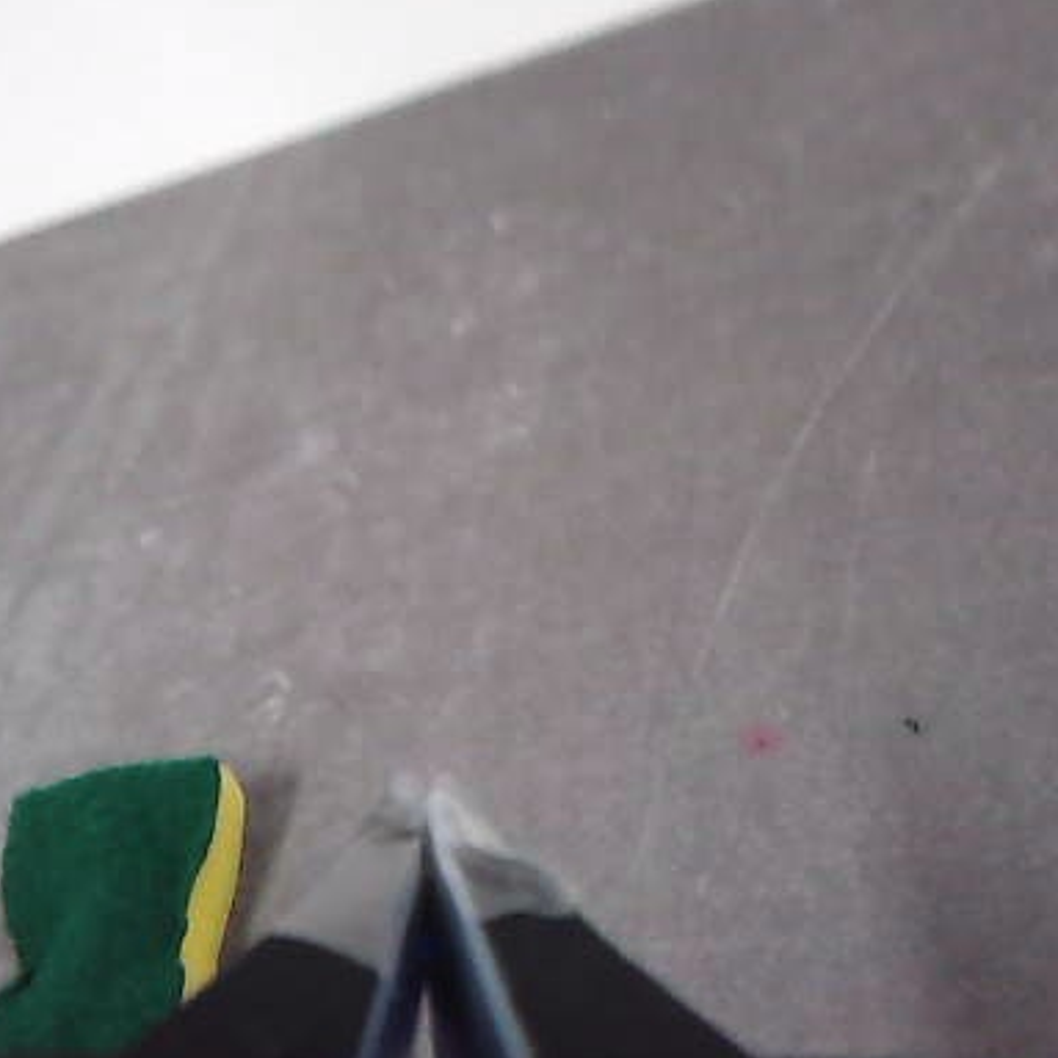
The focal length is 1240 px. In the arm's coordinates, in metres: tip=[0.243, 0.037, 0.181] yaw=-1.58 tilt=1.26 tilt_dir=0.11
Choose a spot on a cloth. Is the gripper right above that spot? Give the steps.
Cloth: at (109, 899)
Going straight down, the gripper lands: below the picture
Error right in the picture ≈ -0.134 m
Error up in the picture ≈ 0.119 m
Picture right, in the arm's axes = (cos(yaw), sin(yaw)) = (cos(-1.58), sin(-1.58)) = (-0.009, -1.000)
Picture up, in the arm's axes = (-sin(yaw), cos(yaw)) = (1.000, -0.009)
Move = error right · picture right + error up · picture up = -0.134 · (-0.009, -1.000) + 0.119 · (1.000, -0.009) = (0.120, 0.133) m
Goal = tip + move = (0.243, 0.037) + (0.120, 0.133) = (0.363, 0.170) m
Distance to move = √(0.120² + 0.133²) = 0.179 m
Lined up (within 0.02 m)? 0.179 ≥ 0.02, so no
